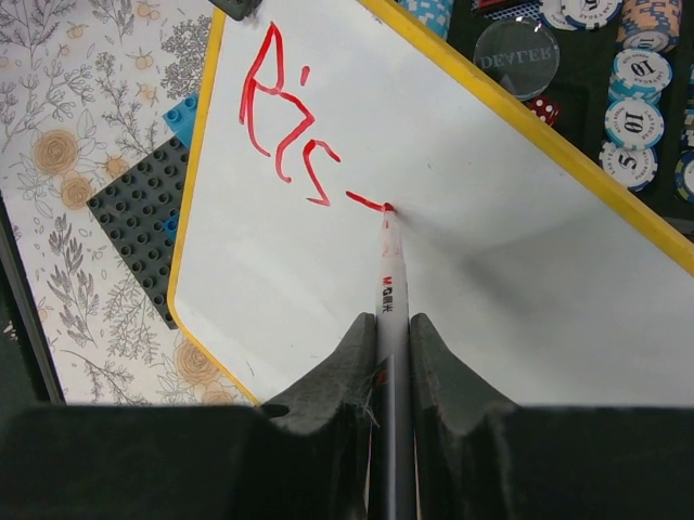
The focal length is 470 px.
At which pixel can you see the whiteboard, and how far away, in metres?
(497, 282), 0.171 metres

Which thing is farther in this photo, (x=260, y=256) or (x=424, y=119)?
(x=260, y=256)

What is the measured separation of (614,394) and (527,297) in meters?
0.048

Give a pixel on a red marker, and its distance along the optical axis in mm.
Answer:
[392,285], 146 mm

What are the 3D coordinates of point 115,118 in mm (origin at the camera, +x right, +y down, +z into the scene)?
(-193, -119, 415)

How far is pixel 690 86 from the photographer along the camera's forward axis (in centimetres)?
29.3

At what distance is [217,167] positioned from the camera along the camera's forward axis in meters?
0.241

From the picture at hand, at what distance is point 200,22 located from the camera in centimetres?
41.4

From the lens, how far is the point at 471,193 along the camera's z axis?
0.527ft

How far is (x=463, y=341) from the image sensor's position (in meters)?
0.194

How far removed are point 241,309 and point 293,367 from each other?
48mm

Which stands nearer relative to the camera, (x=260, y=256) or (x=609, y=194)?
(x=609, y=194)

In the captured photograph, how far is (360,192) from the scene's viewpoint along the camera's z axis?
19.2 cm

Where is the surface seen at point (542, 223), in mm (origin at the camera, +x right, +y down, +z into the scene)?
(65, -12, 149)

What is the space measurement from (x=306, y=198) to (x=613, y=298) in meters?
0.131

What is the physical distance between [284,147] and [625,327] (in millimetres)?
151

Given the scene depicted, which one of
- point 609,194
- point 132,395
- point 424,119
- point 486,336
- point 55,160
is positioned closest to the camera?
point 609,194

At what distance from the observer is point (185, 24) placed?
0.415 metres

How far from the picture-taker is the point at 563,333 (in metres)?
0.164
